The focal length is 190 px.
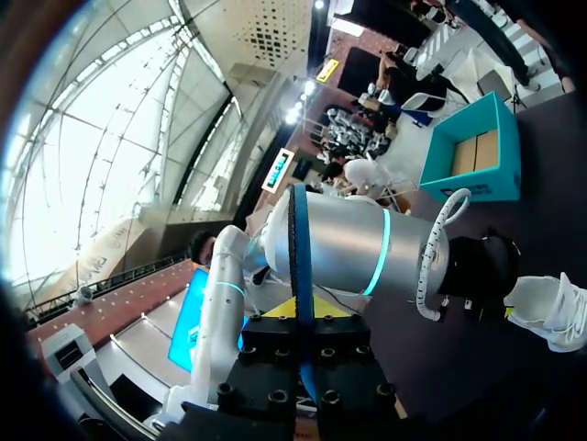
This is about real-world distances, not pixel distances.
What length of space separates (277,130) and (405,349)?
7.655 metres

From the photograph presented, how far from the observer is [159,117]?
2.955 metres

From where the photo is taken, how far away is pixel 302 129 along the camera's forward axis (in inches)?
258.27

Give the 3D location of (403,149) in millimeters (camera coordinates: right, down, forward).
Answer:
(1818, -1452, 3131)

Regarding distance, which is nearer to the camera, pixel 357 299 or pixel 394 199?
pixel 357 299

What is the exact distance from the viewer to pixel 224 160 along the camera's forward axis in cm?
586.8

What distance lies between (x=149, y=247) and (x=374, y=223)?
5644 millimetres

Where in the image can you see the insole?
(298, 249)

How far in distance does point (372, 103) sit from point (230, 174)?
5181 mm

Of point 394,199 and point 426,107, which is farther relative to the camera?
point 394,199

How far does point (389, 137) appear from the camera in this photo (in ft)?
12.604

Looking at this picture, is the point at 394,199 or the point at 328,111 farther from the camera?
the point at 328,111

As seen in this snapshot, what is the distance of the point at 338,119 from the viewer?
13.764 feet

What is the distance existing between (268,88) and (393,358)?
264.09 inches

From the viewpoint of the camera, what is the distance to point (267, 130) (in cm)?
651.4

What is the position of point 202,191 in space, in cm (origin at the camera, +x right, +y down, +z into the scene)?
(-342.8, -112.9, 559.7)

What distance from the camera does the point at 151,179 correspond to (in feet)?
11.919

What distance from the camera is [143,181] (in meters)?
3.375
